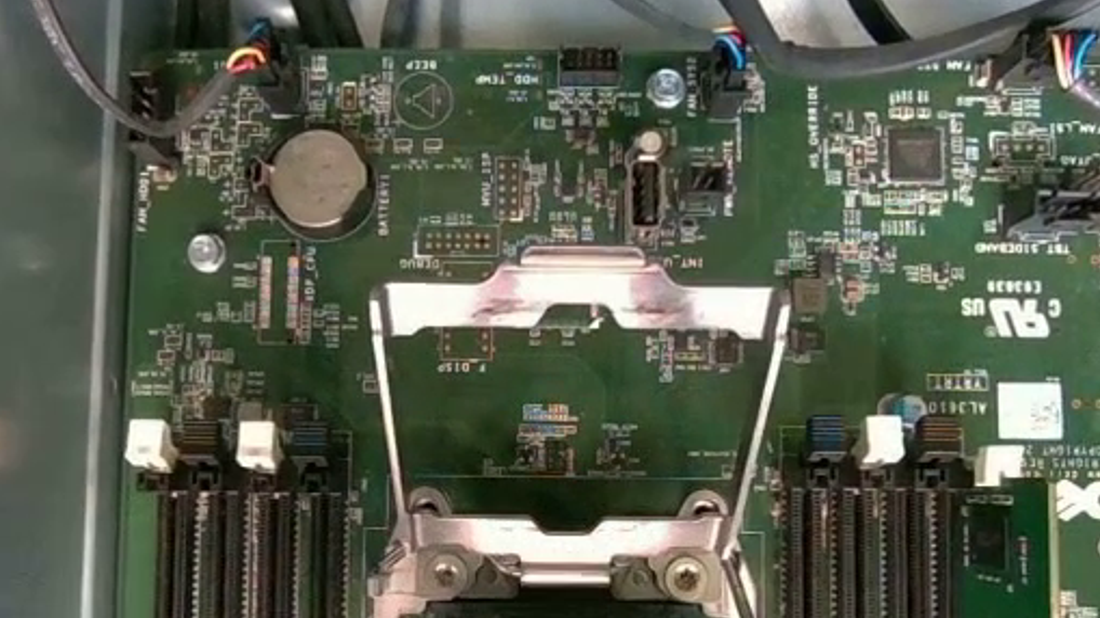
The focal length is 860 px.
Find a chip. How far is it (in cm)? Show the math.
Position in the image: (910, 145)
Edge pixels: (887, 154), (943, 154)
Size in pixels = 943 - 887 = 56 px
Actual size ≈ 1.2 cm
Distance from the camera = focal length · actual size / size in pixels = 860 · 1.2 / 56 = 18.4 cm
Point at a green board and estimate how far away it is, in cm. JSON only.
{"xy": [878, 193], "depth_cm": 17.6}
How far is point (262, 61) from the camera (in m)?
0.160
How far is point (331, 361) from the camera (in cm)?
17.4
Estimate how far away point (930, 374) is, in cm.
17.4
